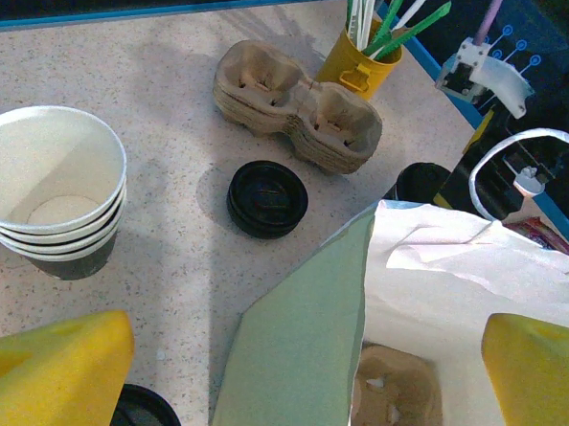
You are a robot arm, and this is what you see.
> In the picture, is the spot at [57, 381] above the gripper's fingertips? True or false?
false
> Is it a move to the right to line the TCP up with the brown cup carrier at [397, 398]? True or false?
true
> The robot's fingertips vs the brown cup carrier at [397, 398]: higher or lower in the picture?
higher
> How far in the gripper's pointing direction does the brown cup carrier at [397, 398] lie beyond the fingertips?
19.0 centimeters
